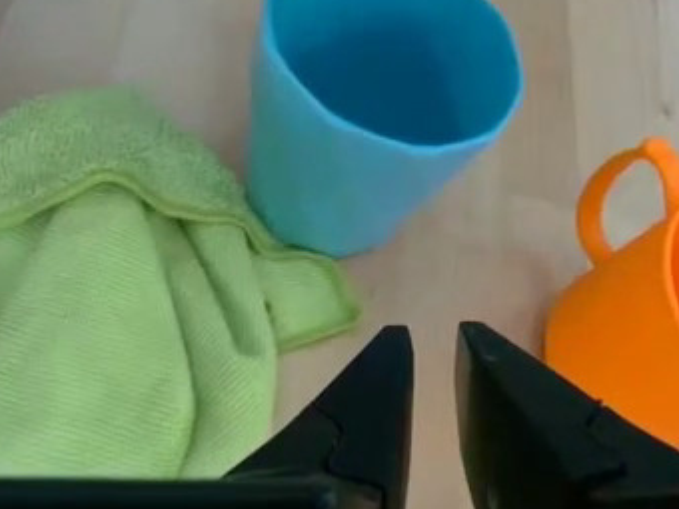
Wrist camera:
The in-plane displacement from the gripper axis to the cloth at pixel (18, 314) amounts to 12 centimeters to the left and 4 centimeters down.
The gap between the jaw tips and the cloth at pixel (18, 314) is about 16 centimeters.
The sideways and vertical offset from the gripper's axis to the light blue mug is 0 centimeters to the left and 3 centimeters up.
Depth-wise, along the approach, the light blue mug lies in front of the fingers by 16 centimeters.
